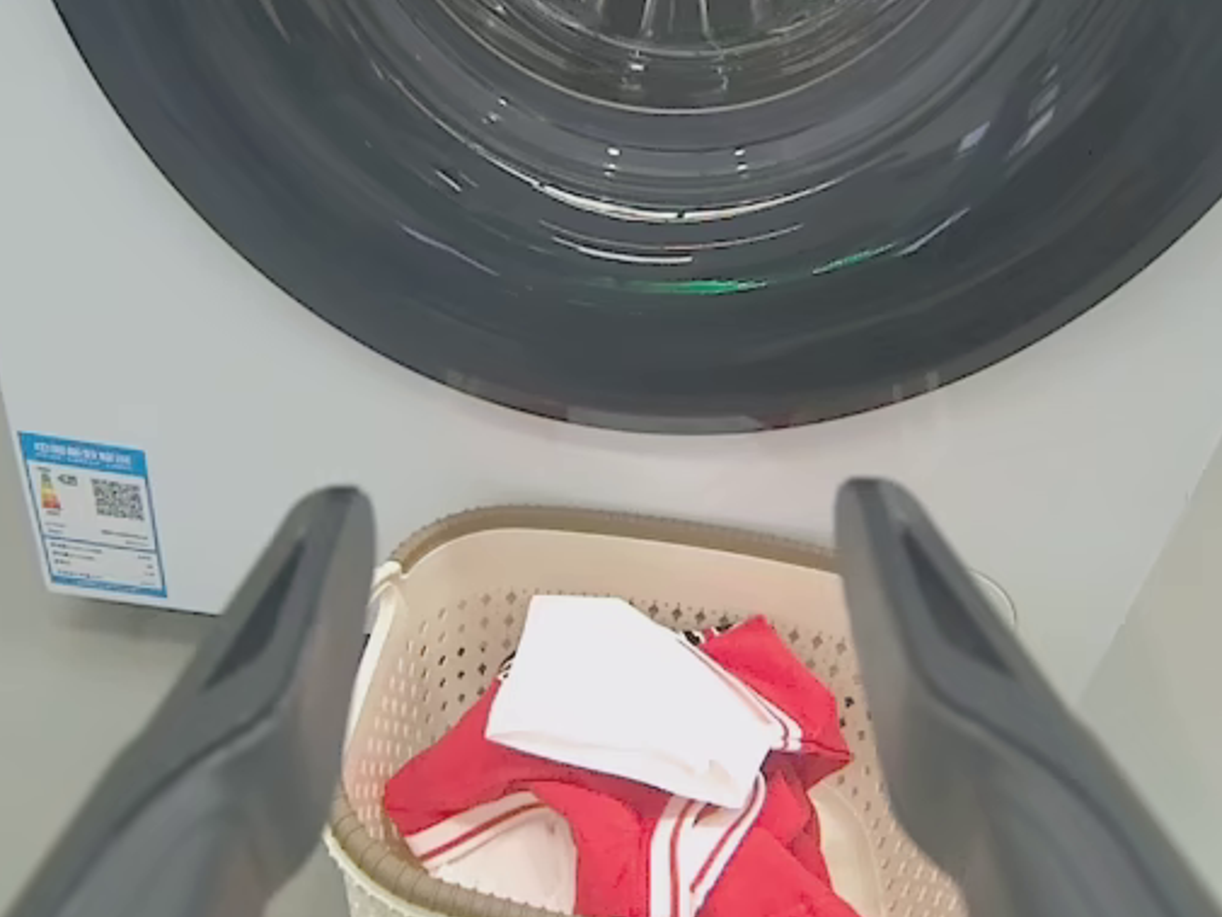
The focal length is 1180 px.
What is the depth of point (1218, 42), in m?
0.42
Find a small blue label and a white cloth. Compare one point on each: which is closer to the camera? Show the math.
Small blue label: pixel (83, 475), depth ≈ 60.3 cm
White cloth: pixel (620, 705), depth ≈ 50.9 cm
Comparison: 50.9 < 60.3
Closer to the camera: white cloth
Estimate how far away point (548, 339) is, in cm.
52.4
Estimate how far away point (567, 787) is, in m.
0.49
